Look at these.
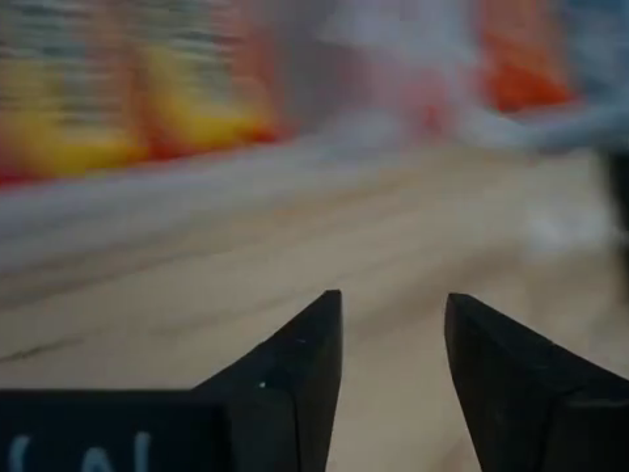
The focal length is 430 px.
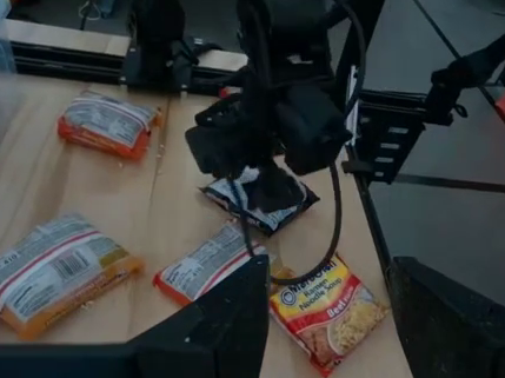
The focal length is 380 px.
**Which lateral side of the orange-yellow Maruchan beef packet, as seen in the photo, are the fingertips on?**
right

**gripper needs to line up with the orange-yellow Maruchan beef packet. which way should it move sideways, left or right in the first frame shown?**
left

